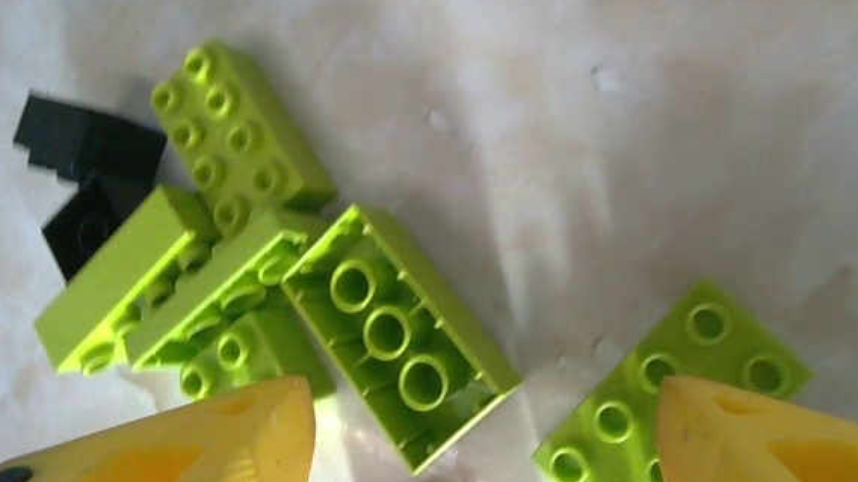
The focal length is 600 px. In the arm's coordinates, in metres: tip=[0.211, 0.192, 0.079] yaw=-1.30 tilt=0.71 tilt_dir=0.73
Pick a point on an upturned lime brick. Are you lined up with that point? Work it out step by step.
Upturned lime brick: at (399, 334)
Where the gripper would land if lowered vertically: (577, 355)
Error right in the image ≈ -0.043 m
Error up in the image ≈ 0.006 m
Image right, in the arm's axes = (cos(yaw), sin(yaw)) = (cos(-1.30), sin(-1.30)) = (0.267, -0.964)
Image up, in the arm's axes = (-sin(yaw), cos(yaw)) = (0.964, 0.267)
Move = error right · image right + error up · image up = -0.043 · (0.267, -0.964) + 0.006 · (0.964, 0.267) = (-0.006, 0.043) m
Goal = tip + move = (0.211, 0.192) + (-0.006, 0.043) = (0.205, 0.235) m
Length of the move = √((-0.006)² + 0.043²) = 0.043 m
Lined up (within 0.02 m)? 0.043 ≥ 0.02, so no
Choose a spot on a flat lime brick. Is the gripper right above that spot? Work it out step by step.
Flat lime brick: at (642, 396)
Where the gripper would land if lowered vertically: (577, 355)
Error right in the image ≈ 0.019 m
Error up in the image ≈ -0.007 m
Image right, in the arm's axes = (cos(yaw), sin(yaw)) = (cos(-1.30), sin(-1.30)) = (0.267, -0.964)
Image up, in the arm's axes = (-sin(yaw), cos(yaw)) = (0.964, 0.267)
Move = error right · image right + error up · image up = 0.019 · (0.267, -0.964) + (-0.007) · (0.964, 0.267) = (-0.002, -0.020) m
Goal = tip + move = (0.211, 0.192) + (-0.002, -0.020) = (0.209, 0.172) m
Length of the move = √((-0.002)² + (-0.020)²) = 0.02010 m
Lined up (within 0.02 m)? 0.02010 ≥ 0.02, so no
